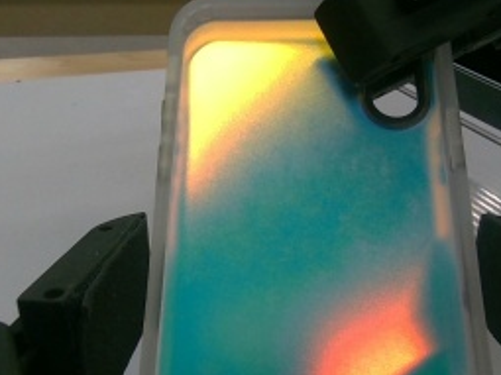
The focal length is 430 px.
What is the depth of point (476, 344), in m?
0.080
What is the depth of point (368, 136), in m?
0.095
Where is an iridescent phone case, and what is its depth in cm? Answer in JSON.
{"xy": [315, 368], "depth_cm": 7.9}
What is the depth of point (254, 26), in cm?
10.3
